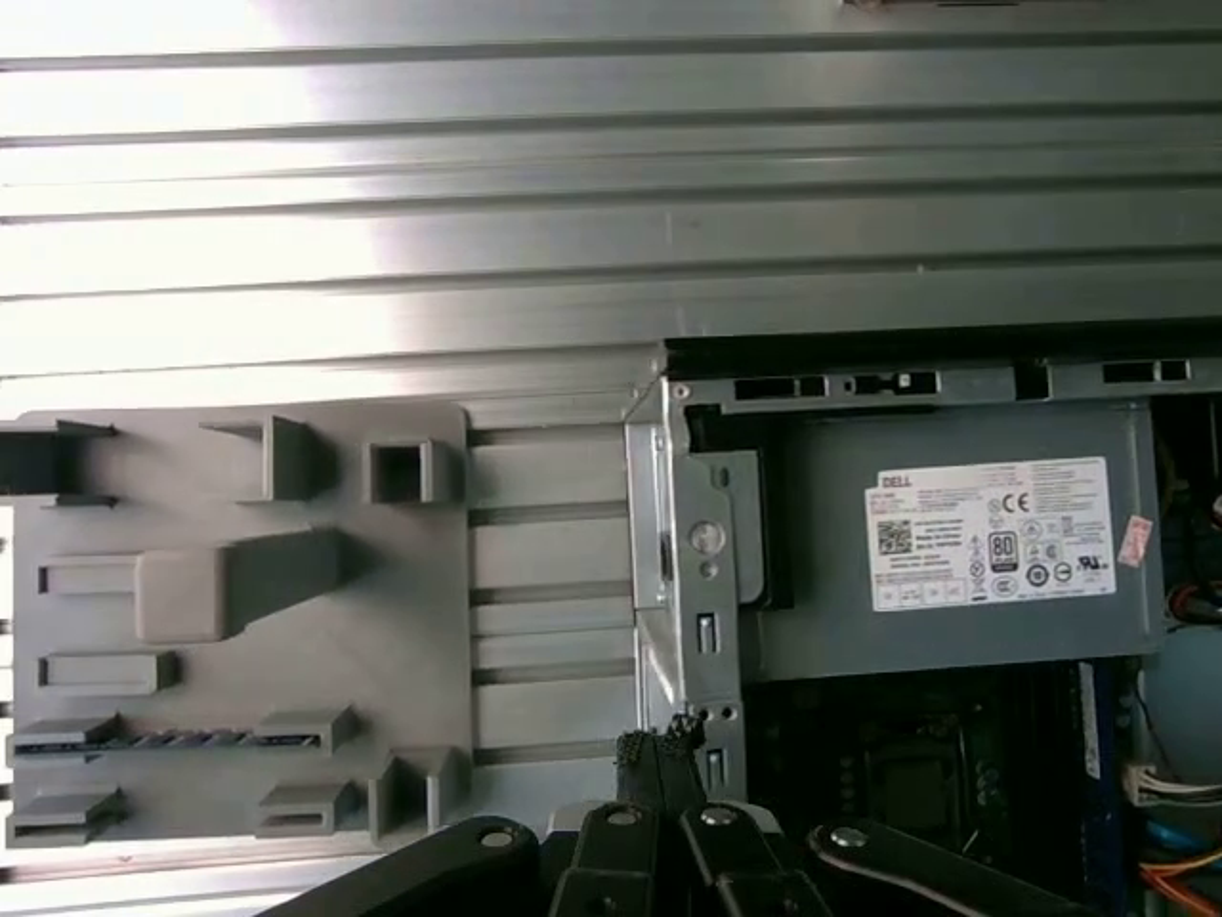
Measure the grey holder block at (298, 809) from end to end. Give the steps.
Real size ≈ 4.3 cm
Endpoints: (258, 811), (355, 808)
Size in the image = sqrt((355 - 258)^2 + (811 - 808)^2) = 97 px
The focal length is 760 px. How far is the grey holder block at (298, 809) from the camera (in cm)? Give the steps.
Depth = focal length * real size / size in the image = 760 * 4.3 / 97 = 33.7 cm
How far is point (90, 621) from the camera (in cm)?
36.1
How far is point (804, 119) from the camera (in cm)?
39.2
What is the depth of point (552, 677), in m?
0.379
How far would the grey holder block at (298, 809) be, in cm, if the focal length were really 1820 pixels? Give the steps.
Depth = focal length * real size / size in the image = 1820 * 4.3 / 97 = 80.7 cm
